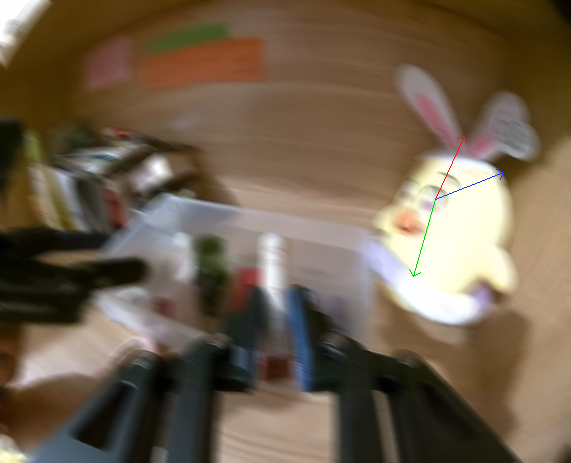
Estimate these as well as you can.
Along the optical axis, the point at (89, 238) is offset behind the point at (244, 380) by 10.2cm.
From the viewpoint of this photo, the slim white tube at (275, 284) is 11.7cm away.
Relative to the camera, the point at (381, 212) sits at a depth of 33.3cm.
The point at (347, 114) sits 26.8cm from the camera.
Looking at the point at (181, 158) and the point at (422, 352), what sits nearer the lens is the point at (422, 352).
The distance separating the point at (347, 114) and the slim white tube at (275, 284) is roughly 24.3cm.
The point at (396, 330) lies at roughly 23.1cm from the camera.
